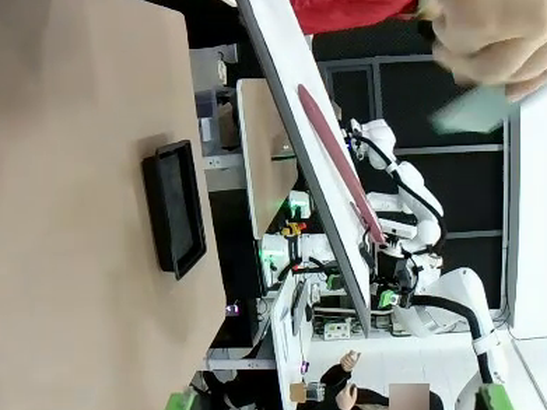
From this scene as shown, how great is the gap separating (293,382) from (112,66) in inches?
74.19

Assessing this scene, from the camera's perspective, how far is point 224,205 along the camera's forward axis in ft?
6.88

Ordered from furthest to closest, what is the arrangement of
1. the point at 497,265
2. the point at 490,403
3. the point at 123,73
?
the point at 497,265, the point at 123,73, the point at 490,403

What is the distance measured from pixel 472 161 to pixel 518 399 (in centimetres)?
221.2

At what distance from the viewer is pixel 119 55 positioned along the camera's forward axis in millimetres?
630

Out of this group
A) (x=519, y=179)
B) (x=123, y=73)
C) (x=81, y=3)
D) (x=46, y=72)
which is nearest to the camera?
(x=46, y=72)

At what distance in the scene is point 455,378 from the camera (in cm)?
415.9

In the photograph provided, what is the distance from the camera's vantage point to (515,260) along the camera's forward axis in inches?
175.07

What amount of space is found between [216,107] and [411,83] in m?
2.68

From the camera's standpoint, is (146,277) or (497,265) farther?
(497,265)

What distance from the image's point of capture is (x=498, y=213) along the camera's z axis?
180.08 inches

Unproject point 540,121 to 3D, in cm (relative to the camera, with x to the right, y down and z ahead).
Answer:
(233.3, -79.8, 402.4)

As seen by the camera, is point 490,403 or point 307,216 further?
point 307,216

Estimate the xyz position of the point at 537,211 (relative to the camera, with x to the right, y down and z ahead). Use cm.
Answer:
(242.5, 2.4, 423.6)

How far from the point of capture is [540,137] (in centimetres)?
406.4

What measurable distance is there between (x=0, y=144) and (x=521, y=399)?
13.987 feet

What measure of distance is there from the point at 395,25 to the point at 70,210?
4.29 meters

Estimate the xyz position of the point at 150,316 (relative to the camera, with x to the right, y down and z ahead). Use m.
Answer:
(-0.171, 0.149, 0.672)

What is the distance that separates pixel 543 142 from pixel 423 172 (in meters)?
1.17

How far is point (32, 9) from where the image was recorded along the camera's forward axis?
44.0cm

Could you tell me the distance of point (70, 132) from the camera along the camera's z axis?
1.691ft

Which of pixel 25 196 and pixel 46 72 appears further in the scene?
pixel 46 72

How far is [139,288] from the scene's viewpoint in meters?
0.65
